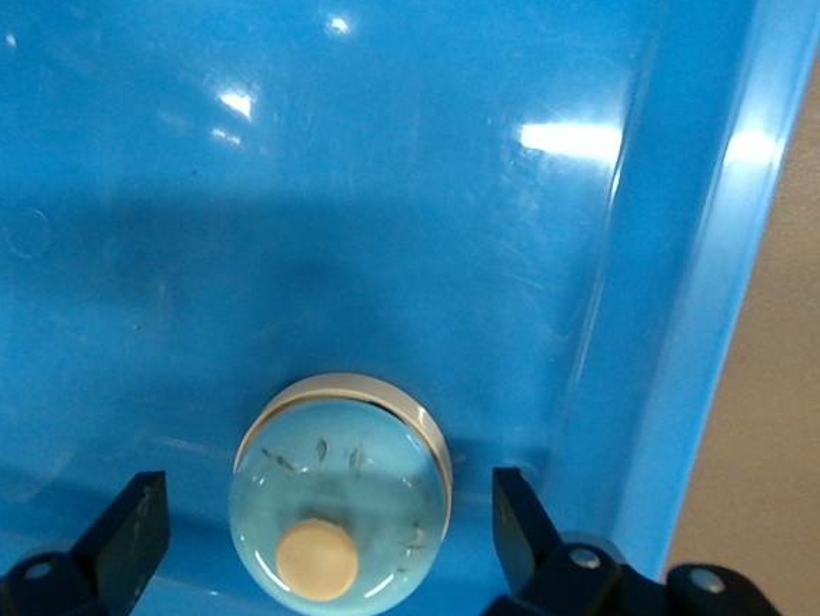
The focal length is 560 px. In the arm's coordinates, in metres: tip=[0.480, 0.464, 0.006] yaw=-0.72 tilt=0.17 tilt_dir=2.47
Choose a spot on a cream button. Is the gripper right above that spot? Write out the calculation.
Cream button: at (316, 553)
Going straight down, the gripper lands at: (329, 479)
Offset right in the image ≈ 0.005 m (measured in the arm's xy plane; from this camera angle, the point appears left of the landing spot)
Offset up in the image ≈ -0.001 m
Image right, in the arm's axes = (cos(yaw), sin(yaw)) = (cos(-0.72), sin(-0.72)) = (0.752, -0.659)
Image up, in the arm's axes = (-sin(yaw), cos(yaw)) = (0.659, 0.752)
Move = offset right * image right + offset up * image up = 0.005 * (0.752, -0.659) + (-0.001) * (0.659, 0.752) = (0.003, -0.004) m
New position = tip + move = (0.480, 0.464) + (0.003, -0.004) = (0.483, 0.460) m
Length of the move = sqrt(0.003^2 + (-0.004)^2) = 0.005 m
Lined up (within 0.02 m)? 0.005 < 0.02, so yes
